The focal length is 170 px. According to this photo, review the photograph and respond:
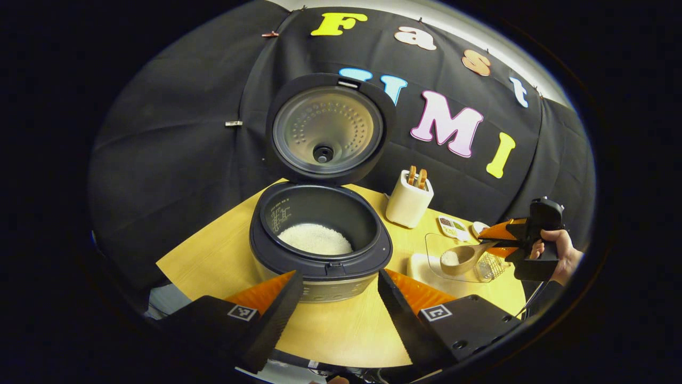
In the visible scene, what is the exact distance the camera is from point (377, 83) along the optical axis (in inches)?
25.00

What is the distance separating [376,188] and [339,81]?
2.202ft

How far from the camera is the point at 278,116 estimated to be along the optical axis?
253 mm

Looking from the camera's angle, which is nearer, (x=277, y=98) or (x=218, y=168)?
(x=277, y=98)

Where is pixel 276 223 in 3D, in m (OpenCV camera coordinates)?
(-0.142, 0.070, 0.346)

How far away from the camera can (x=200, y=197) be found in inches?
25.83

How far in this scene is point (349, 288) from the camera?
21.8 centimetres

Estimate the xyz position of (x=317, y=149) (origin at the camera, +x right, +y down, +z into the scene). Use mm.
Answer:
(-51, -106, 334)

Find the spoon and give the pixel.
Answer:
[464,258]

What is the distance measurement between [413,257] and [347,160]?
333 millimetres

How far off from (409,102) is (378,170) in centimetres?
41.3

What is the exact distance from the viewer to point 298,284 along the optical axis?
127 millimetres

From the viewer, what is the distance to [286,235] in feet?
1.162

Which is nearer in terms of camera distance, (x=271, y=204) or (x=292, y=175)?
(x=271, y=204)

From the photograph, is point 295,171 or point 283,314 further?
point 295,171

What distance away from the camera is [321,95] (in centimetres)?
23.8

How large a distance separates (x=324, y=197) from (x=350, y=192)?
6.1 cm

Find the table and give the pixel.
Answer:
(347, 331)

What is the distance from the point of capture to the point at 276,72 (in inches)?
26.37
